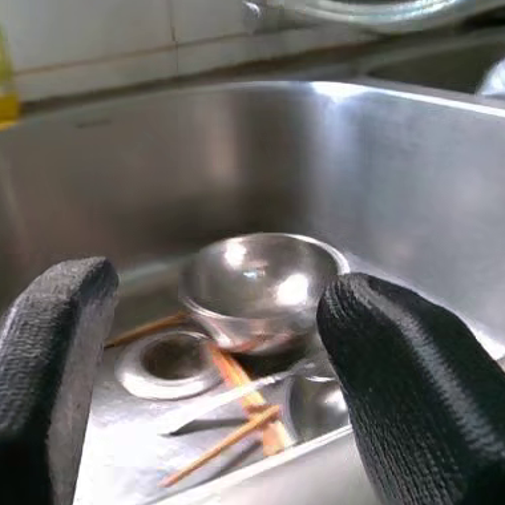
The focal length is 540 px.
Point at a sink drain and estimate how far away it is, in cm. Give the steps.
Pixel: (168, 366)
Opposite edges: (120, 382), (207, 354)
Size in pixels = √((207 - 120)² + (382 - 354)²) = 91 px
Physical size ≈ 8.3 cm
Depth = focal length × physical size / size in pixels = 540 × 8.3 / 91 = 49.3 cm
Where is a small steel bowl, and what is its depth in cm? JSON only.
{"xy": [250, 286], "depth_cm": 52.4}
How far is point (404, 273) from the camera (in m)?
0.50
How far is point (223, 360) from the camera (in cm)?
48.5
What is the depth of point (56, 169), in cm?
53.9
